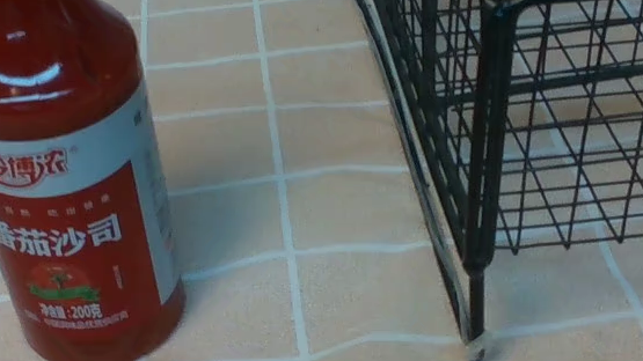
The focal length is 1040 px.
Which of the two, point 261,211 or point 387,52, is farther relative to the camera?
point 387,52

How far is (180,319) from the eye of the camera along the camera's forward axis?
311mm

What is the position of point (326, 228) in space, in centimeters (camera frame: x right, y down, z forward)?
(0.1, 1.6, 34.0)

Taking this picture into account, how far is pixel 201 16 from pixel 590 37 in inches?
6.27

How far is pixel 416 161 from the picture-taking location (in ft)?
1.164

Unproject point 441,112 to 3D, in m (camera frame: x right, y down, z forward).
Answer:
(0.034, -0.019, 0.304)

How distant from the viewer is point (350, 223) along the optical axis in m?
0.341

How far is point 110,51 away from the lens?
25.0cm

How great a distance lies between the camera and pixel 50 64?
240 millimetres

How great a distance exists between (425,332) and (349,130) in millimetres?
98

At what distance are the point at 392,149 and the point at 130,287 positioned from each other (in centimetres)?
12.2

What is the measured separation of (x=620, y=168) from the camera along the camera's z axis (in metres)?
0.357

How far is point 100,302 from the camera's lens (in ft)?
0.925

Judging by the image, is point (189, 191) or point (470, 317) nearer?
point (470, 317)

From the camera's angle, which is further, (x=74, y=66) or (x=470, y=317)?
(x=470, y=317)

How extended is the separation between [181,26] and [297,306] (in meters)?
0.170

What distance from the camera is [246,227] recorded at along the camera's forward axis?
13.48 inches

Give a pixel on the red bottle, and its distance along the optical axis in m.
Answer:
(51, 133), 0.245 m
